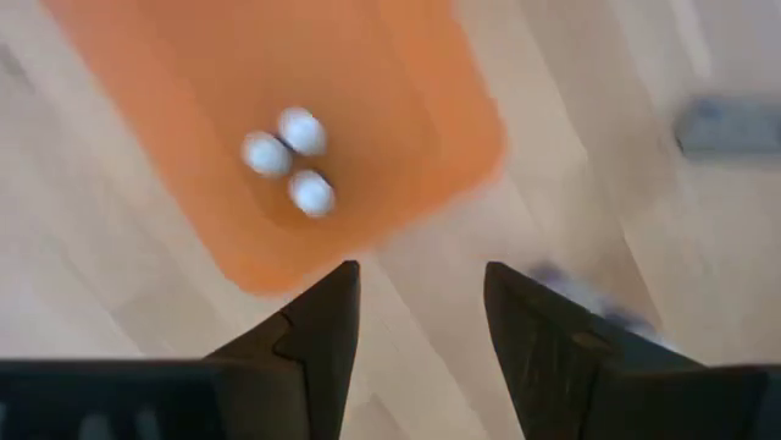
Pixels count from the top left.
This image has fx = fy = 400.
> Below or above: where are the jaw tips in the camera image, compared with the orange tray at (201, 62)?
below
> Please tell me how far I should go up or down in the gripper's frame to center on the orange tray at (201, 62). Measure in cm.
6.1 up
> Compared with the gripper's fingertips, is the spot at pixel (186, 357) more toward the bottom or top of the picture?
bottom
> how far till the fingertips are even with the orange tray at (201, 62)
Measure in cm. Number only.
11.8
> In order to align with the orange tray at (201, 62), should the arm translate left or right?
left
